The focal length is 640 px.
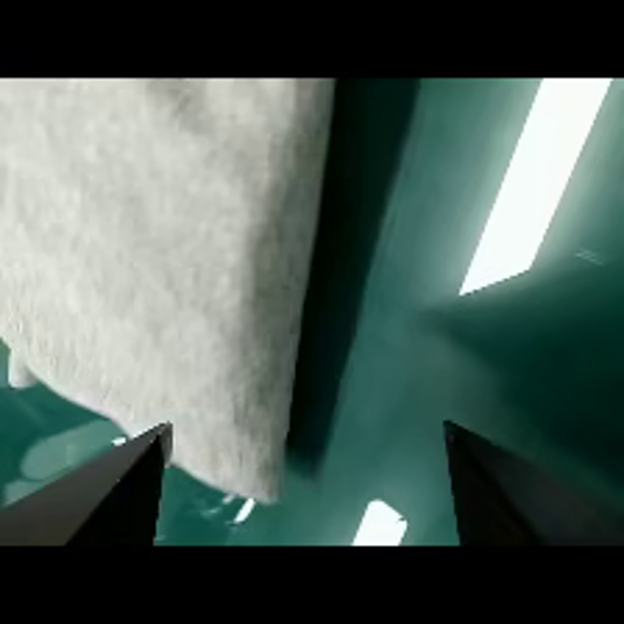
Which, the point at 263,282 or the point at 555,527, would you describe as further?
the point at 263,282

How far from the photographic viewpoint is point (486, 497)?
0.457ft

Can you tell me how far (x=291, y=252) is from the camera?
0.587ft

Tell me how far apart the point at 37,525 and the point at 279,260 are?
0.10 metres

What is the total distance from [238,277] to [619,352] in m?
0.10

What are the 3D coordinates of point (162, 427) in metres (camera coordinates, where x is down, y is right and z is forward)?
(0.021, -0.028, 0.164)

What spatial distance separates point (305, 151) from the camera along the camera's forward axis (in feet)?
0.54

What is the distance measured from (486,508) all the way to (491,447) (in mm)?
16

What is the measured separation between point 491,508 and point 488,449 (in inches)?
0.63

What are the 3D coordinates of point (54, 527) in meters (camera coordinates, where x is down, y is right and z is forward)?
(0.031, -0.037, 0.111)

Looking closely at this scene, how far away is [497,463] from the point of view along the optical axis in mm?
139

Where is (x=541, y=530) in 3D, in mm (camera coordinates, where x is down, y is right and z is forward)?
(33, 48, 114)

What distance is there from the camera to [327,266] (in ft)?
0.64

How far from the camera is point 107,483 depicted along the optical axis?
0.424 feet

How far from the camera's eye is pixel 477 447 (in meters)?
0.15

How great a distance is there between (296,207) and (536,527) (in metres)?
0.10

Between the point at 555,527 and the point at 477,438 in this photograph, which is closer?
the point at 555,527

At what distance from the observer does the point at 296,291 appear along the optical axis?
0.19 meters

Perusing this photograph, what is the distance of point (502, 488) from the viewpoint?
129 millimetres

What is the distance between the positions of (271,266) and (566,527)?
10.3cm
